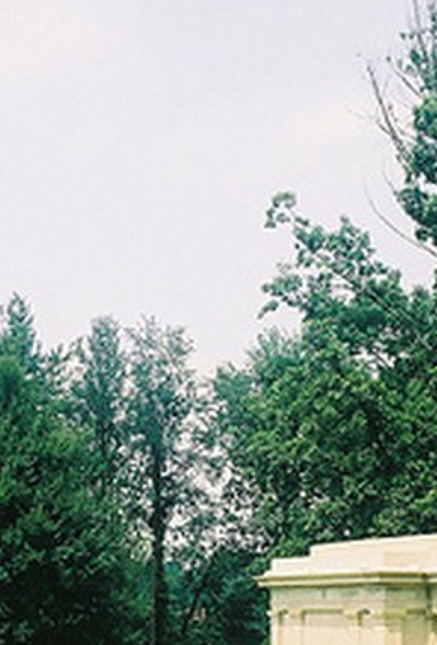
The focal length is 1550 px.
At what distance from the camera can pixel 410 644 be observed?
938 inches

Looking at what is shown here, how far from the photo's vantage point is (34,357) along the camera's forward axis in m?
59.7

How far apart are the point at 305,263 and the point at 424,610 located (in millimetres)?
15097

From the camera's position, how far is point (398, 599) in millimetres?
23703

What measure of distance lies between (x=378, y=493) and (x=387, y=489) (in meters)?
0.31

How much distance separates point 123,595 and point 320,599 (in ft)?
59.0

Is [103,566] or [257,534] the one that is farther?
[257,534]

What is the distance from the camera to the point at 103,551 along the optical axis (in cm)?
4089

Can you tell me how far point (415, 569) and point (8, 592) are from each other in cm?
1850

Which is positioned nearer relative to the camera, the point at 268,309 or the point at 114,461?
the point at 268,309

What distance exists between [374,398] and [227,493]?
84.2ft

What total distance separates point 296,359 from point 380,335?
26.8ft

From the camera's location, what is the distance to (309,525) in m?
36.2

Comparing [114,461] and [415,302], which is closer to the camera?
[415,302]

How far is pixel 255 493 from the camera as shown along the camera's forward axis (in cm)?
5516

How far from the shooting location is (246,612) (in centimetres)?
6115

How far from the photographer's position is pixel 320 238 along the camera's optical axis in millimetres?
37648

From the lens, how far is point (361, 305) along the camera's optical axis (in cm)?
3714

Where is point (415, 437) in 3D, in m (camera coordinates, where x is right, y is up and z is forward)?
(4.44, -2.61, 35.27)

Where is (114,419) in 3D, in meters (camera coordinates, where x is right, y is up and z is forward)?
(-4.22, -3.92, 62.70)

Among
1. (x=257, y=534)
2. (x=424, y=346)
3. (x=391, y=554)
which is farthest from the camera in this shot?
(x=257, y=534)

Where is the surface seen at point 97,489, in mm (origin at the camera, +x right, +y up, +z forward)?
(-3871, -5361, 49528)

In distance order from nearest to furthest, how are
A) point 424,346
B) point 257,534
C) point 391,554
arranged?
point 391,554, point 424,346, point 257,534
